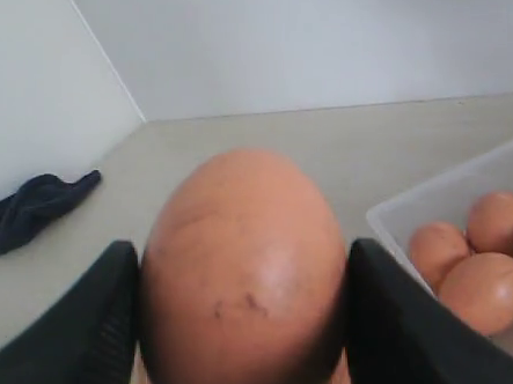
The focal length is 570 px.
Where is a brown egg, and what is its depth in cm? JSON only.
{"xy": [243, 277], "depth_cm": 9.5}
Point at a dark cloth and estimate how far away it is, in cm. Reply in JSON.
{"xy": [12, 222], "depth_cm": 85.3}
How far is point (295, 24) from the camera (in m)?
0.712
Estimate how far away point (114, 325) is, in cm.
9.7
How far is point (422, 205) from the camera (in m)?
0.437
